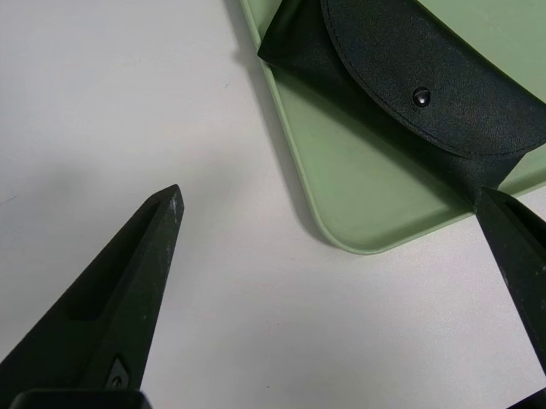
Question: Does the camera see point 228,135 from a shorter distance than point 520,288? True or false?
Answer: false

Question: What's the distance to point 475,366 from the camera position?
Answer: 252 mm

Question: Point 499,151 and point 127,260: which one is nearer to the camera?
Answer: point 127,260

